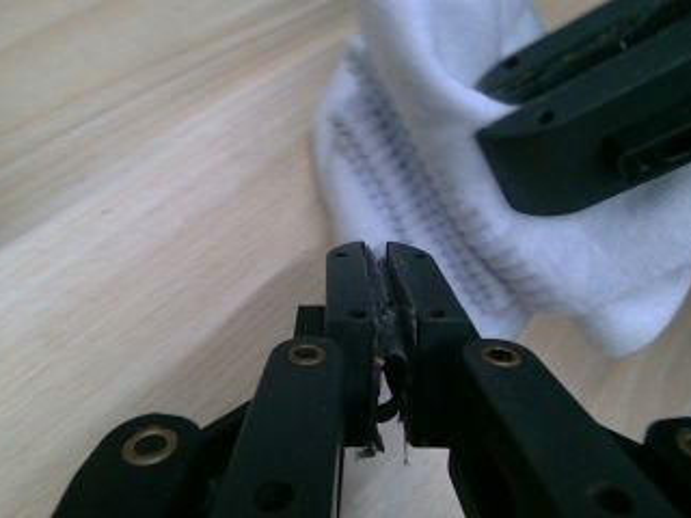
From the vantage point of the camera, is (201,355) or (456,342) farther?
(201,355)

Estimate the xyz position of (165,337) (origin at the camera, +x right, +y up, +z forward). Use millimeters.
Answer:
(-39, -17, 100)

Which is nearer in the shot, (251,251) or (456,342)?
(456,342)

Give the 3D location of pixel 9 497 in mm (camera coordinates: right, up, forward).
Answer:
(-60, -43, 82)

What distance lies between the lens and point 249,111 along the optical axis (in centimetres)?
12.8

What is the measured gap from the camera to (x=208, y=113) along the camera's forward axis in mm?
124

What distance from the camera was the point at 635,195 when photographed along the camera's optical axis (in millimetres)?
95

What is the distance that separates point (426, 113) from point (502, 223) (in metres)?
0.028

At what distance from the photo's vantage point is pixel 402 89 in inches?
3.53

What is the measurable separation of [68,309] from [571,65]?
10.9 centimetres

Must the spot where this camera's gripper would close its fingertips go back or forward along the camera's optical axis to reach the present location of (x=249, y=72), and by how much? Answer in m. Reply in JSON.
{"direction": "forward", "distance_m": 0.019}

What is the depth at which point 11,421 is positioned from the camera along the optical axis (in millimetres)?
86

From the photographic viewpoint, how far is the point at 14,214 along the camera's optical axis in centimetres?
10.0

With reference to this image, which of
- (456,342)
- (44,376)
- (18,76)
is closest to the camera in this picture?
(456,342)

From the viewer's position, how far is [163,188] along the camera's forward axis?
11.2 cm

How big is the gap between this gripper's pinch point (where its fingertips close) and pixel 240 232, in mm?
35

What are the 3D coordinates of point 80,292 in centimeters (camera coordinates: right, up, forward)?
(-5.6, -0.7, 9.8)

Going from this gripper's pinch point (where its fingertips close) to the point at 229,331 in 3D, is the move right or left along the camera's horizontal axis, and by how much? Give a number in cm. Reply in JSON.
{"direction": "left", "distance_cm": 3.3}

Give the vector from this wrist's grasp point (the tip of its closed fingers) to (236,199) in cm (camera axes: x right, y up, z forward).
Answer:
(-3.4, 2.2, 0.3)

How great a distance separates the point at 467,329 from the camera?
6.5 cm

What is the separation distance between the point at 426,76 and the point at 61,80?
0.091m

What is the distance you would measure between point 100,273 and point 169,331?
0.065 ft

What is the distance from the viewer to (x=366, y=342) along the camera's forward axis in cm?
6.4

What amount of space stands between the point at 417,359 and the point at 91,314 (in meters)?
0.071

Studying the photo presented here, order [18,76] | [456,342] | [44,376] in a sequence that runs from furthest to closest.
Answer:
[18,76] > [44,376] > [456,342]

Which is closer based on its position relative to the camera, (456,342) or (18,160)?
(456,342)

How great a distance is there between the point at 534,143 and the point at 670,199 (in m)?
0.036
